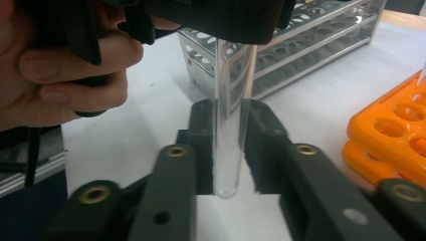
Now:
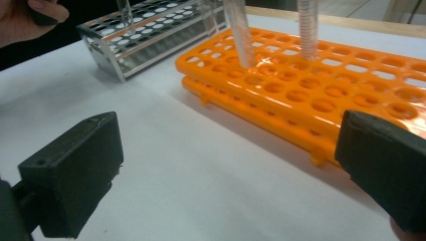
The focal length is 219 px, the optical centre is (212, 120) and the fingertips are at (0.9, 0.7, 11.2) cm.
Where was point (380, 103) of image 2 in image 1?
out of view
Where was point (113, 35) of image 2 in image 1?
[237, 56]
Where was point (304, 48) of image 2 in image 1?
out of view
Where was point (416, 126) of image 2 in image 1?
out of view
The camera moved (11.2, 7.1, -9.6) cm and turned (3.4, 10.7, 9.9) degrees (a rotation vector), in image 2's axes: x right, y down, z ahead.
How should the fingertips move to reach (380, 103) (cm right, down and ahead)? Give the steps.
In image 1: out of view, so can't triangulate
Depth by eye ≈ 16.3 cm
Right of the camera = (x - centre x) × depth / focal length = (380 - 212) × 16.3 / 219 = 12.5 cm
Down from the camera = (y - centre y) × depth / focal length = (103 - 120) × 16.3 / 219 = -1.3 cm
Offset = (right, down, depth) - fingertips = (12.5, -1.3, 16.3) - (0.9, 0.7, 11.2) = (11.6, -2.0, 5.1) cm
Is that point where the fingertips would close? no
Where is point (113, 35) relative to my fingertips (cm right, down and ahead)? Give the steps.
In image 1: (237, 56)
Lens distortion: small
Corrected for the turn = (237, 56) rotated by (-3.4, -10.7, -9.9) degrees = (186, 70)
Parallax in x = 186 - 113 = 73 px
Pixels from centre = 186 - 212 = -26 px
Depth = (focal length × move right - pixels from centre × move ahead) / parallax = (219 × 11.2 - (-26) × (-9.6)) / 73 = (2452.8 - 249.6) / 73 = 2203.2 / 73 = 30.2 cm
Right of the camera ≈ -13.8 cm
Down from the camera ≈ -11.7 cm
Offset = (right, down, depth) - fingertips = (-13.8, -11.7, 30.2) - (0.9, 0.7, 11.2) = (-14.7, -12.4, 19.0) cm
Is that point where the fingertips would close? no
